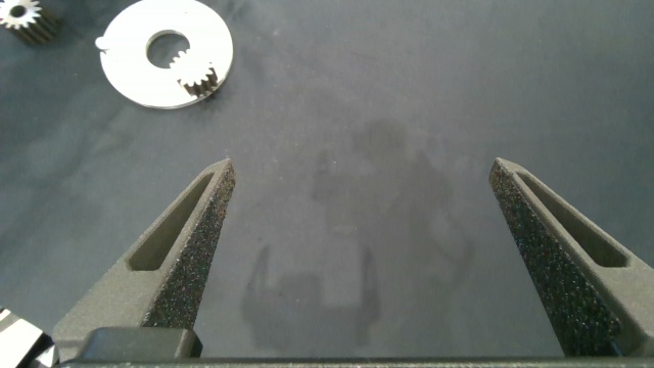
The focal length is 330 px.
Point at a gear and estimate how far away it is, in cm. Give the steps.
Location: (194, 71)
Edge pixels: (183, 51), (206, 94)
Apparent size = √((206 − 183)² + (94 − 51)²) = 49 px
Actual size ≈ 4.9 cm
Depth = focal length × actual size / apparent size = 330 × 4.9 / 49 = 33.0 cm
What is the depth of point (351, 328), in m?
0.320
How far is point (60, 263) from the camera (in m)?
0.312
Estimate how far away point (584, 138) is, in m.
0.394
